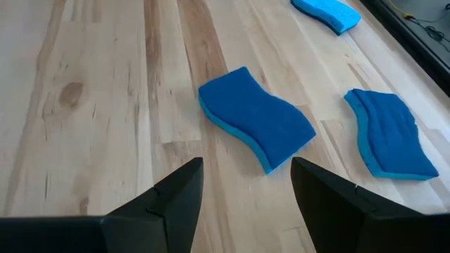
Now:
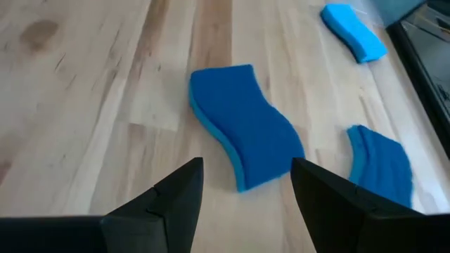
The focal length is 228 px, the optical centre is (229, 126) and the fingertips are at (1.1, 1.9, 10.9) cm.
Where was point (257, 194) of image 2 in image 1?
[282, 171]
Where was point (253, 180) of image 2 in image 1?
[275, 160]
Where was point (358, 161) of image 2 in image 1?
[362, 119]
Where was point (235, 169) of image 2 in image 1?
[258, 156]
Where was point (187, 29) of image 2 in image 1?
[182, 53]
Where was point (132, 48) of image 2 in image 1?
[144, 83]
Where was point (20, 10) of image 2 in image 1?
[51, 82]
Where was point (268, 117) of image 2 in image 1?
[272, 106]
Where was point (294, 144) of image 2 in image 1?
[301, 122]
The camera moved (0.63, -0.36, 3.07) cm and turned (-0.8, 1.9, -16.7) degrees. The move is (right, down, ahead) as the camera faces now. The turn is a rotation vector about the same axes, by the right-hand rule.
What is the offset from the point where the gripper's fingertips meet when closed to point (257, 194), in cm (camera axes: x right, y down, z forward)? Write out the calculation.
Same point in image 1: (282, 171)
Lens distortion: small
Corrected for the turn = (282, 171) rotated by (0.8, -1.9, 16.7) degrees = (260, 180)
Disparity in y = 180 - 194 = -14 px
Pixels from centre = 180 - 126 = 54 px
Depth = (focal length * move down - pixels from centre * move ahead) / disparity = (228 * (-0.36) - 54 * 3.07) / (-14) = (-82.08 - 165.78) / (-14) = -247.86 / (-14) = 17.7 cm
Right of the camera = (x - centre x) * depth / focal length = (257 - 229) * 17.7 / 228 = 2.2 cm
Down from the camera = (y - centre y) * depth / focal length = (194 - 126) * 17.7 / 228 = 5.3 cm
From the fingertips = (right, down, depth) - fingertips = (2.2, 5.3, 17.7) - (1.1, 1.9, 10.9) = (1.1, 3.4, 6.8) cm
Between the fingers? no
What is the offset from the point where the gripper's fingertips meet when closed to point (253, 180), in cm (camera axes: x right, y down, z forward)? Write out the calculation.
Same point in image 1: (275, 160)
Lens distortion: small, but there's too little parallax to triangulate reliably
Depth ~ 16.0 cm
Right of the camera = (x - centre x) * depth / focal length = (253 - 229) * 16.0 / 228 = 1.7 cm
Down from the camera = (y - centre y) * depth / focal length = (180 - 126) * 16.0 / 228 = 3.8 cm
From the fingertips = (right, down, depth) - fingertips = (1.7, 3.8, 16.0) - (1.1, 1.9, 10.9) = (0.6, 1.9, 5.1) cm
Between the fingers? no
